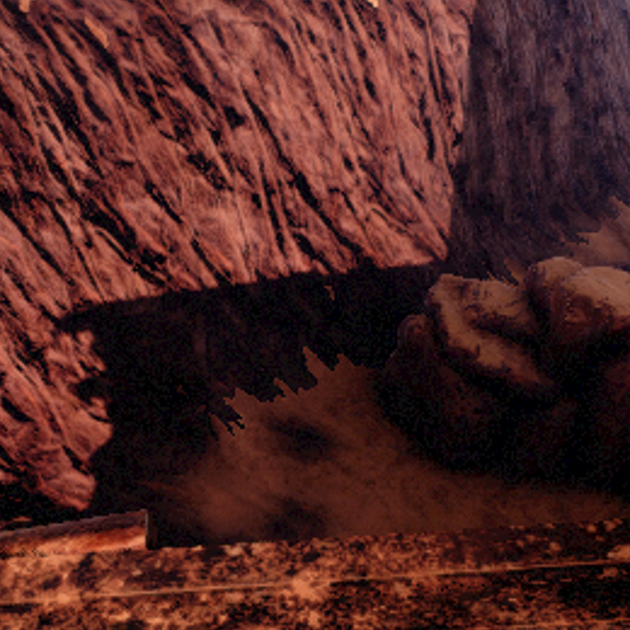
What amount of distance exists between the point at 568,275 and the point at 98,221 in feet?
18.7

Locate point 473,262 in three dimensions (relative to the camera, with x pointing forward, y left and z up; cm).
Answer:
(1333, -265, 73)

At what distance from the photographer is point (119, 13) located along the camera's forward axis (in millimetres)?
10400

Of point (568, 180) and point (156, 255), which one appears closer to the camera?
point (156, 255)

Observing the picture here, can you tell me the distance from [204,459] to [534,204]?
9.13 metres

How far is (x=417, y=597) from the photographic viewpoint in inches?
84.6

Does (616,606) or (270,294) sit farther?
(270,294)

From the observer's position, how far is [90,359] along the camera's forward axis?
345 inches

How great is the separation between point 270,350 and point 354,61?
4423 millimetres

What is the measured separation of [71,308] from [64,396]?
1.01 m

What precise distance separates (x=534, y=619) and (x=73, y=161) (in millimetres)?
8331

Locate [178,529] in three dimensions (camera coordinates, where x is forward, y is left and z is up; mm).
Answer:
(7914, 1443, -2286)

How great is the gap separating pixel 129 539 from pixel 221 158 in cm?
861

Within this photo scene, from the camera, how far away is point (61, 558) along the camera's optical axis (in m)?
2.34

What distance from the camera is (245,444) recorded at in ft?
30.0

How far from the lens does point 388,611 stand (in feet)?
6.90

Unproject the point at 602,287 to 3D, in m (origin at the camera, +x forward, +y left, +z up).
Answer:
(9.36, -3.40, 0.25)

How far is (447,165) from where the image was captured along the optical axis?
13332 millimetres

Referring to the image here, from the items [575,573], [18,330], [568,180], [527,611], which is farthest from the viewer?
[568,180]

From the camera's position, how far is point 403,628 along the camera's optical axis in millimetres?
2047

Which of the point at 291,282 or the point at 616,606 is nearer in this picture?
the point at 616,606

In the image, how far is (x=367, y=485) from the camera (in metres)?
8.86

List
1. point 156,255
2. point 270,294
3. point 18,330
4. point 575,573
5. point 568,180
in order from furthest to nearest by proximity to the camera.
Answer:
point 568,180 > point 270,294 > point 156,255 > point 18,330 > point 575,573
